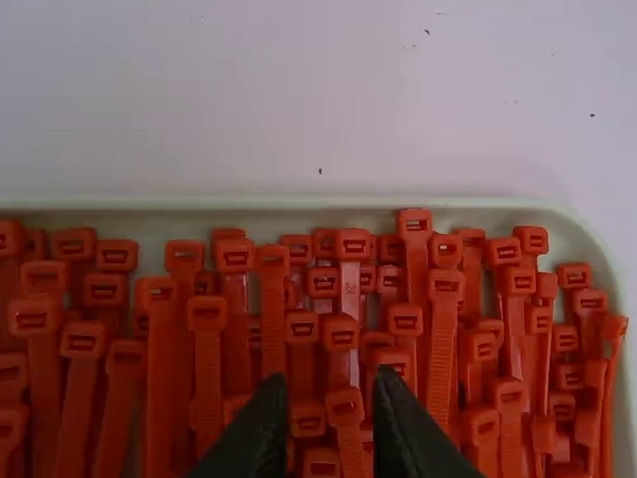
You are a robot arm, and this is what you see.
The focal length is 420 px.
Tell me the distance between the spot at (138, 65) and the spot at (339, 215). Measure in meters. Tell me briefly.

The 3D distance between the spot at (138, 65) and the spot at (339, 215) comes to 0.071 m.

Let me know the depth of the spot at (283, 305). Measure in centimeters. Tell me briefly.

The spot at (283, 305) lies at roughly 11.0 cm from the camera.

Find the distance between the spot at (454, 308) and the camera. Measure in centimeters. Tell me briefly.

The depth of the spot at (454, 308) is 11.1 cm.

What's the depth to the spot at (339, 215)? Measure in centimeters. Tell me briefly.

In this image, the depth of the spot at (339, 215) is roughly 11.9 cm.

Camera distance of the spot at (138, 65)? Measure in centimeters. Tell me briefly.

The spot at (138, 65) is at a depth of 12.0 cm.

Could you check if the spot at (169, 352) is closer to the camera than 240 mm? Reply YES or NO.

YES

